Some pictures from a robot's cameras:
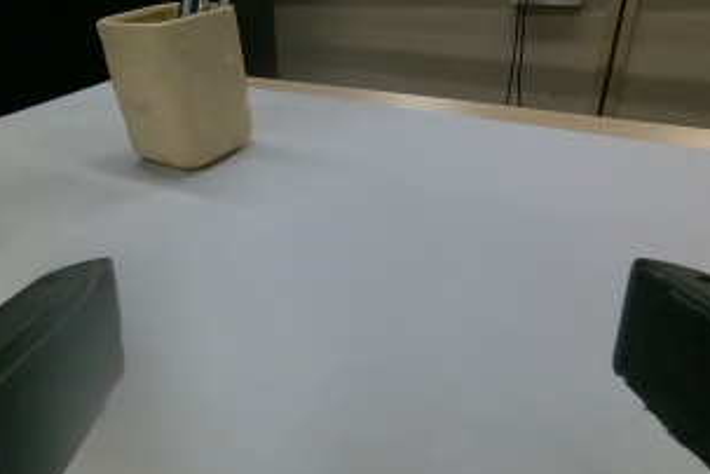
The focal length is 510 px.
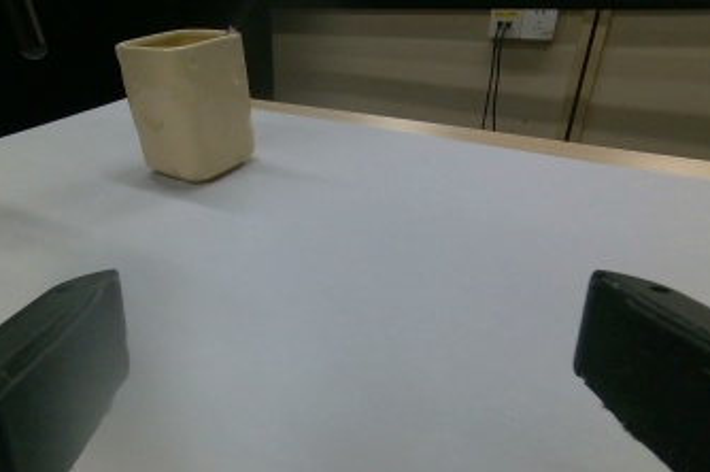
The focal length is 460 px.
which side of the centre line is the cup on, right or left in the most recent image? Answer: left
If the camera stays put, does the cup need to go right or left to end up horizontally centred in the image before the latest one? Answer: right
